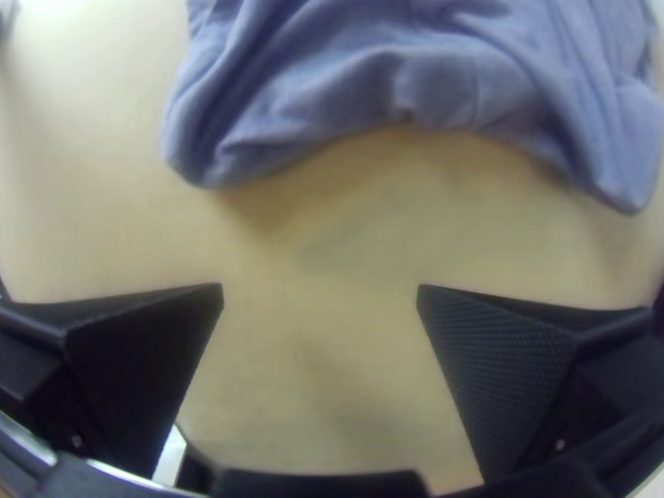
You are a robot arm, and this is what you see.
proximity winner the surface at (213, 274) vs the surface at (211, 60): the surface at (211, 60)
the shirt at (432, 74) distance from lens: 12cm
the surface at (251, 36) depth from viewpoint: 11cm
the surface at (237, 352) z-depth: 15cm
the shirt at (432, 74) to the surface at (211, 60) dist: 9cm
depth diff the surface at (256, 403) - the surface at (124, 349): 11cm
measured depth of the surface at (217, 115): 12cm
